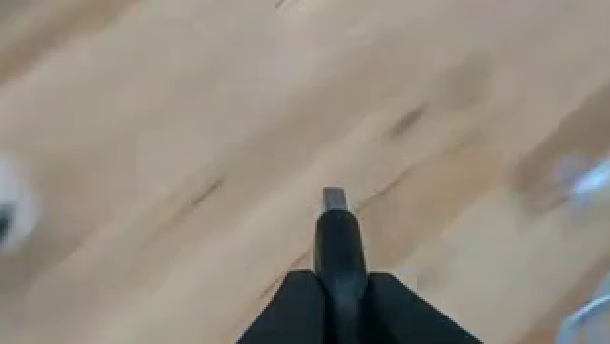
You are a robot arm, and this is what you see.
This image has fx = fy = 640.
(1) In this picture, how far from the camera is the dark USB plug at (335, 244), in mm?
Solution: Approximately 111 millimeters
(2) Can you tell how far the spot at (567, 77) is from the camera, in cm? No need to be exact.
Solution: Approximately 45 centimeters
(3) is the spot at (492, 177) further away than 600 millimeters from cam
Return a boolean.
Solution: False
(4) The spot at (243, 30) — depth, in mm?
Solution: Approximately 363 millimeters
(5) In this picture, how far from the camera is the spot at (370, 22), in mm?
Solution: Approximately 393 millimeters
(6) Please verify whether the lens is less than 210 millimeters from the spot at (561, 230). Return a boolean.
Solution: False
